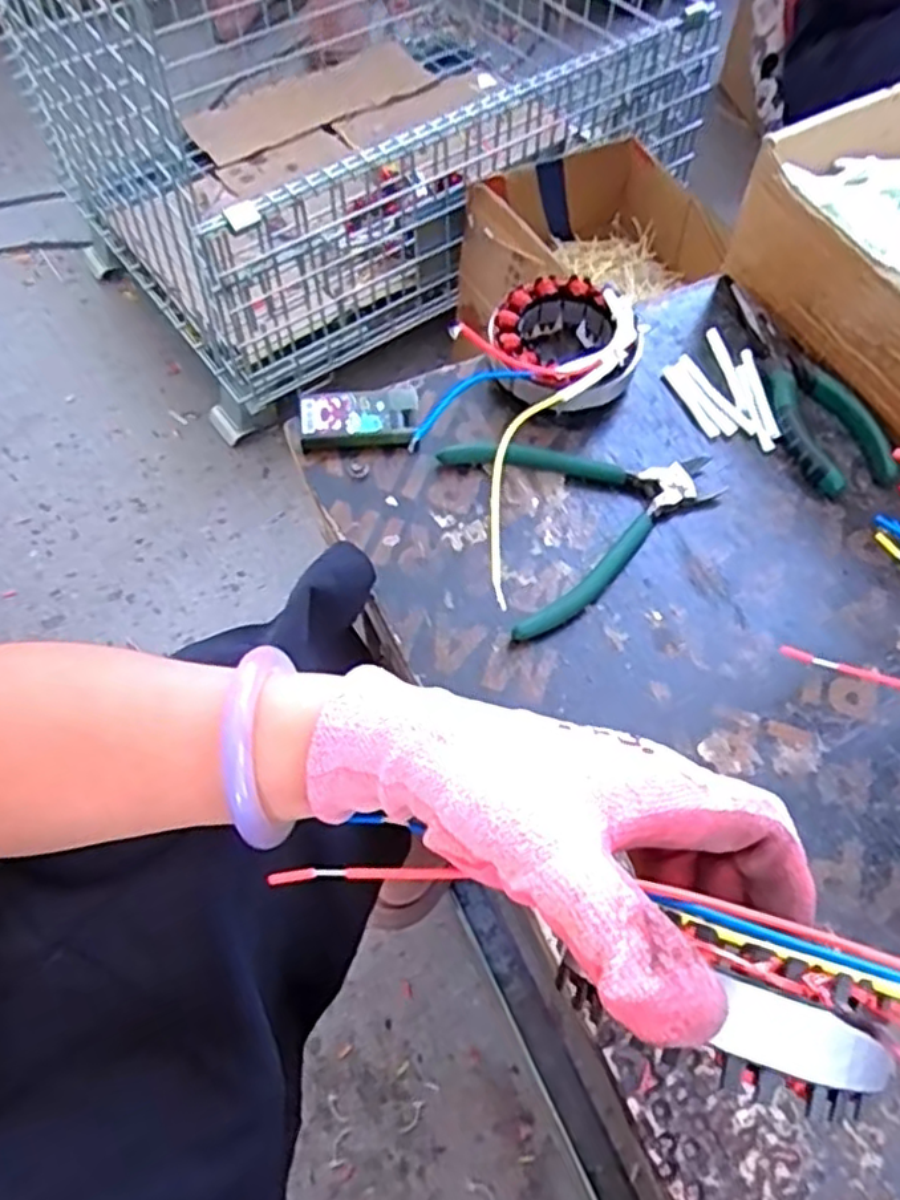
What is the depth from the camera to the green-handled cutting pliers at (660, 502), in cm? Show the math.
Opposite edges: (436, 458), (709, 460)
Physical span across the line of sight ~ 14.7 cm
Span in the image = sqrt((709 - 436)**2 + (460 - 458)**2) = 273 px
Focal length ~ 820 px
Distance from the camera = focal length * physical span / span in the image = 820 * 14.7 / 273 = 44.2 cm
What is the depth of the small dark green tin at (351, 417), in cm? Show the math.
Opposite edges: (300, 424), (418, 412)
Physical span across the line of sight ~ 6.8 cm
Span in the image = sqrt((418 - 300)**2 + (424 - 412)**2) = 119 px
Distance from the camera = focal length * physical span / span in the image = 820 * 6.8 / 119 = 46.9 cm
